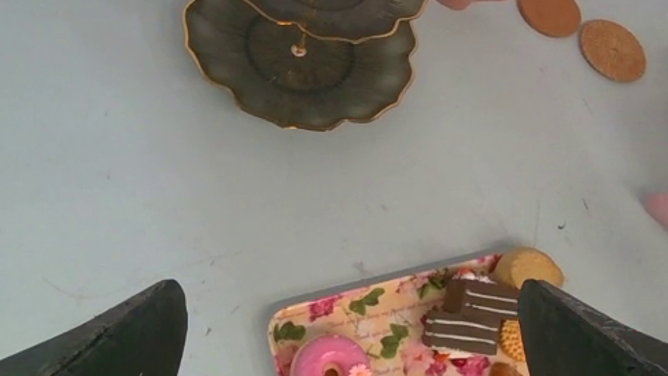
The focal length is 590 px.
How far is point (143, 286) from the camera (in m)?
0.512
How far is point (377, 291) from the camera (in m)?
0.553
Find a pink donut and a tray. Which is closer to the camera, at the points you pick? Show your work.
Pink donut: pixel (328, 367), depth ≈ 50.3 cm
Tray: pixel (328, 88), depth ≈ 63.5 cm
Comparison: 50.3 < 63.5
Closer to the camera: pink donut
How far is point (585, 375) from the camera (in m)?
0.105
